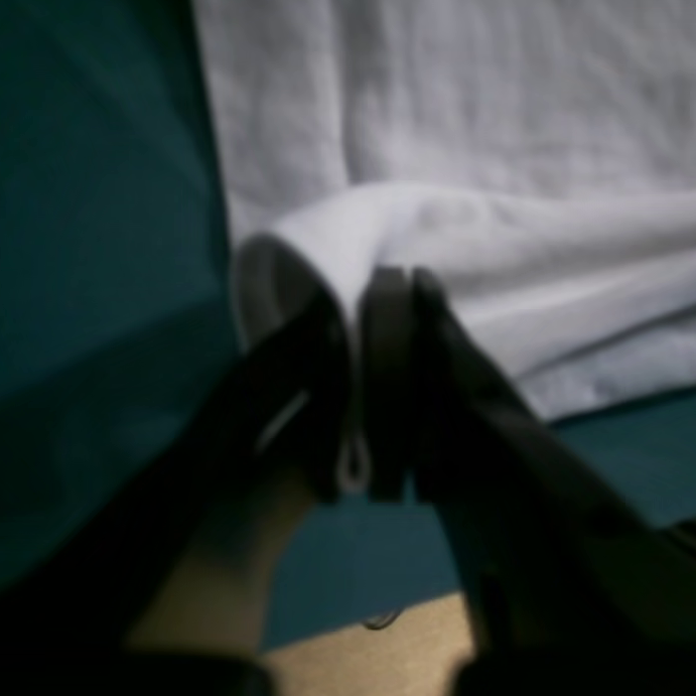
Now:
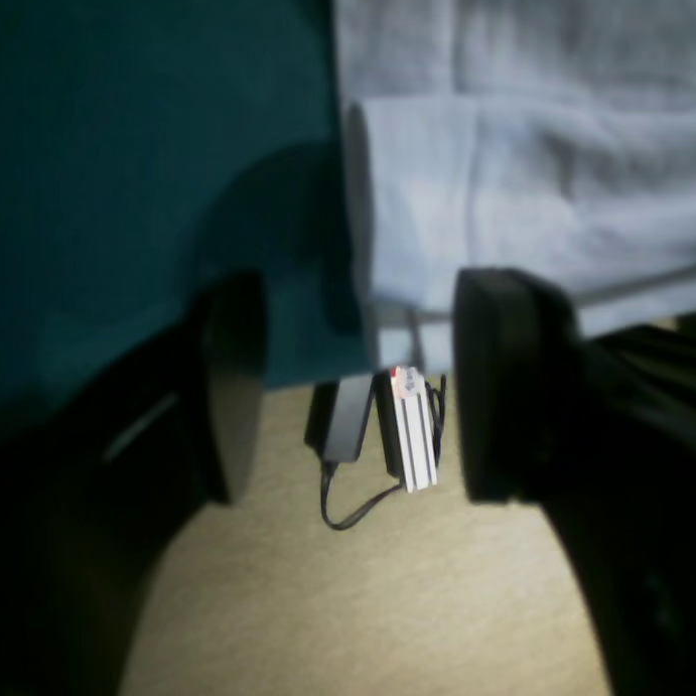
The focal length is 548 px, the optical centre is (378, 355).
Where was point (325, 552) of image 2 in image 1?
[360, 654]
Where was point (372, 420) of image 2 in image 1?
hidden
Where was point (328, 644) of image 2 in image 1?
out of view
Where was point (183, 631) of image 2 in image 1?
out of view
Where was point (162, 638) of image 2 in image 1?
out of view
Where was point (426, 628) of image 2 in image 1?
out of view
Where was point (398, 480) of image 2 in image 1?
hidden
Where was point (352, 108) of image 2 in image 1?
moved
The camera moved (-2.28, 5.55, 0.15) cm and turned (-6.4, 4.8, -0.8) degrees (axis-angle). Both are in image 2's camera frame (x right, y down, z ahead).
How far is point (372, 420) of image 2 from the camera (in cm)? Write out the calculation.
Same point in image 1: hidden, so can't triangulate
Estimated depth: about 98.6 cm
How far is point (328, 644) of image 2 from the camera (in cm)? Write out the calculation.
Same point in image 1: out of view, so can't triangulate
Estimated depth: about 108.8 cm
